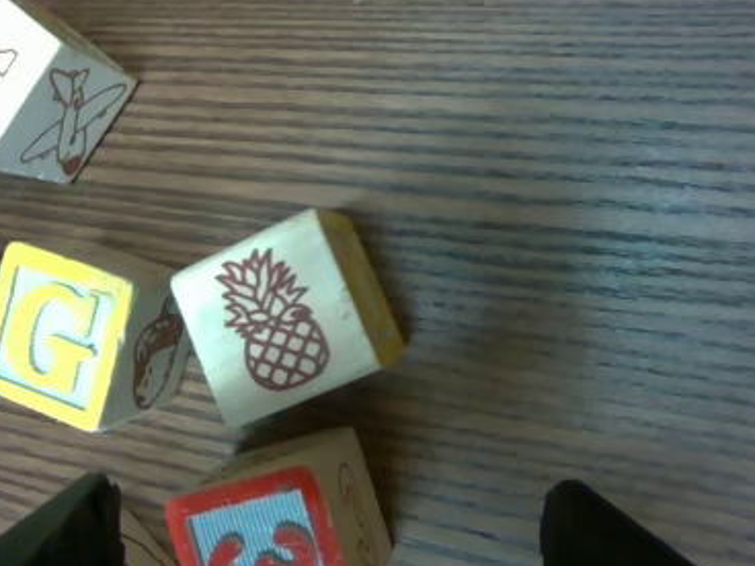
**Along the direction of approach, how far does the cream pineapple cube at pixel 292,327 lie ahead of the tips?
A) 1.8 cm B) 2.9 cm**
B)

**Q: in the gripper frame, how should the end effector translate to align with the yellow cube at pixel 81,355?
A) left: 5.0 cm, up: 0.4 cm B) right: 5.0 cm, up: 0.4 cm**
A)

**Please tell me how far I should go up or down in the tool frame to center on the cream pineapple cube at pixel 292,327. (in cm)**
Up: 1.4 cm.

**How much should the end effector move right or left, up or down, and forward or back to get to the white cube at pixel 5,78?
A) left: 6.8 cm, up: 5.1 cm, forward: 6.3 cm B) right: 6.8 cm, up: 5.1 cm, forward: 6.3 cm C) left: 6.8 cm, down: 5.1 cm, forward: 6.3 cm D) right: 6.8 cm, down: 5.1 cm, forward: 6.3 cm**
A)

**How much more must the gripper move forward for its fingers to be level with the yellow cube at pixel 81,355?
A) 6.1 cm B) 3.6 cm C) 10.6 cm**
B)

**How far must I translate sideways so my jaws align with the cream pineapple cube at pixel 292,327? (in cm)**
Left: 1.0 cm.

